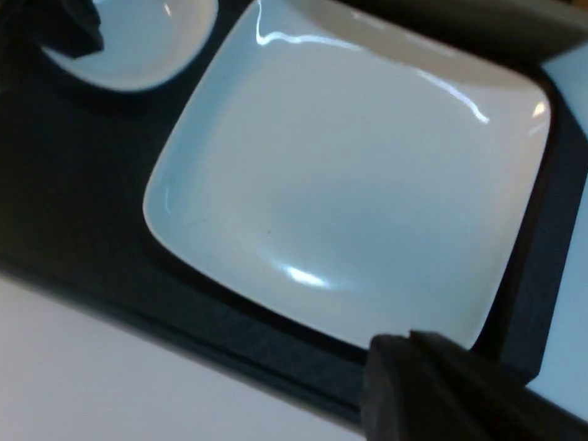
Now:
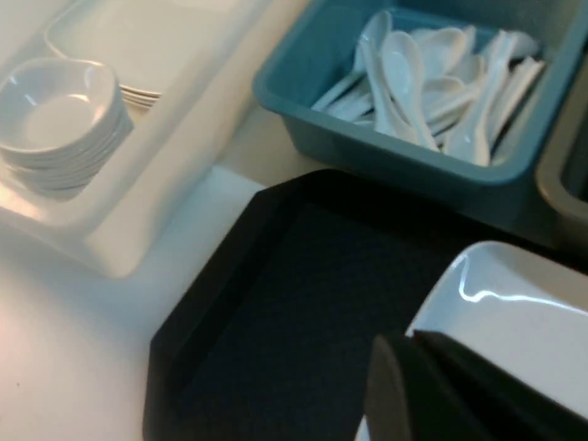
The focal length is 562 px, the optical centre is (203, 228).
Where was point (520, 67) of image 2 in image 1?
out of view
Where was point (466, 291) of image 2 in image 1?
[256, 34]
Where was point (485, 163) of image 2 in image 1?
out of view
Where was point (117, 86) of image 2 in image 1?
out of view
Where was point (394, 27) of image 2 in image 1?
out of view
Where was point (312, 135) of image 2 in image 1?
out of view
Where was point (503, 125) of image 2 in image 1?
out of view
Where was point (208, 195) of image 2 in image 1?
out of view
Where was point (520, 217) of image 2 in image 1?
out of view
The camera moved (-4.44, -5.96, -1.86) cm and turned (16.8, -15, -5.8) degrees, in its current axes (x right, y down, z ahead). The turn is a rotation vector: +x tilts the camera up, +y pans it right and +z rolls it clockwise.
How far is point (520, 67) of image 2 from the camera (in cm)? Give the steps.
In image 1: out of view, so can't triangulate
Estimated depth: about 52.6 cm
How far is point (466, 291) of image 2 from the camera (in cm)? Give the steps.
In image 1: (256, 34)
Lens distortion: small
Without the rotation = (256, 34) rotated by (-16.8, 15, 5.8) degrees = (417, 214)
Parallax in y = 214 - 291 = -77 px
Pixels from centre = 214 - 228 = -14 px
Depth = (focal length * move down - pixels from centre * move ahead) / parallax = (562 * (-5.96) - (-14) * (-1.86)) / (-77) = (-3349.52 - 26.04) / (-77) = -3375.56 / (-77) = 43.8 cm
